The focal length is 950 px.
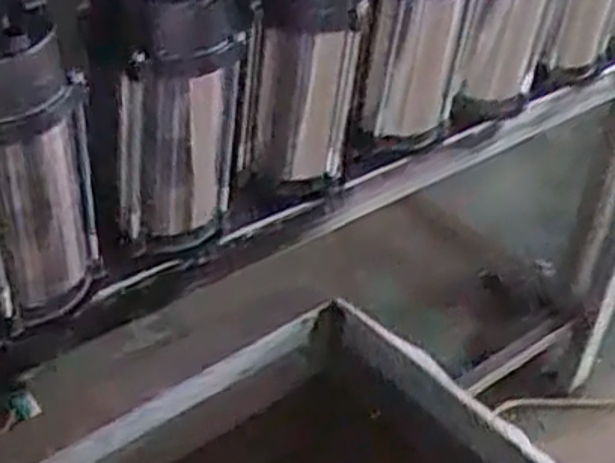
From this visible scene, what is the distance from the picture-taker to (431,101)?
100.8 centimetres

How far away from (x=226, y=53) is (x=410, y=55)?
231mm

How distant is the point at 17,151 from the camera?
66.2 cm

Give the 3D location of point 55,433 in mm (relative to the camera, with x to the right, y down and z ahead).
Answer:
(-185, 148, 693)

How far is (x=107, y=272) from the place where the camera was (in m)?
0.804

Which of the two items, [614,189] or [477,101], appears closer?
[477,101]

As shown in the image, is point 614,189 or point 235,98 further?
point 614,189

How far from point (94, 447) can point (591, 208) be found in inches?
44.33

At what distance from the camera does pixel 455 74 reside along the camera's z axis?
100.8 centimetres

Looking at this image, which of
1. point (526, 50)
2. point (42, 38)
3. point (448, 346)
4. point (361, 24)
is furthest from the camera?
point (448, 346)

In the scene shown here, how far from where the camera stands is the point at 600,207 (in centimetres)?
156.2

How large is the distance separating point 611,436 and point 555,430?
0.312ft

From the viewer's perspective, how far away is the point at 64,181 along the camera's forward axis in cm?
71.1

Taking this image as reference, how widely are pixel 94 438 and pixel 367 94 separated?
16.31 inches

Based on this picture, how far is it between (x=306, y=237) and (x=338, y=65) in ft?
0.642

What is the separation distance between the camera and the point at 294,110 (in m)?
0.869

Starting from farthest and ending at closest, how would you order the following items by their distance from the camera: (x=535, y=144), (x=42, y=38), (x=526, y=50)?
(x=535, y=144), (x=526, y=50), (x=42, y=38)

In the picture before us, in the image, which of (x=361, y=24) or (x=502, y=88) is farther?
(x=502, y=88)

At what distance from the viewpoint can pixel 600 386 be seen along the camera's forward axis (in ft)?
6.002

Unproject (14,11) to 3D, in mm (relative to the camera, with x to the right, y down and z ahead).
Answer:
(-213, -160, 679)

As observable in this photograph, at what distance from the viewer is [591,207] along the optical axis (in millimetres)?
1613

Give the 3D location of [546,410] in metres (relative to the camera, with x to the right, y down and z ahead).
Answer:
(0.432, 0.324, 1.734)

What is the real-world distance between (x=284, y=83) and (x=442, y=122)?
0.776 ft
